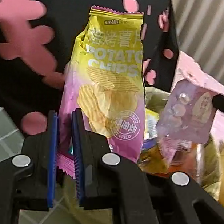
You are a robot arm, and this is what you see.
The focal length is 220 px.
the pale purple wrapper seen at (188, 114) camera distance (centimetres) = 28
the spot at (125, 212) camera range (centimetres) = 6
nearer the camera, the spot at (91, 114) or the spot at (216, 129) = spot at (91, 114)
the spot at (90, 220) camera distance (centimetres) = 28
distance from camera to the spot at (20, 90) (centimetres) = 29
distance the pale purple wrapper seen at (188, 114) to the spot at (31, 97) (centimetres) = 22
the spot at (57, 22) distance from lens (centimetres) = 24
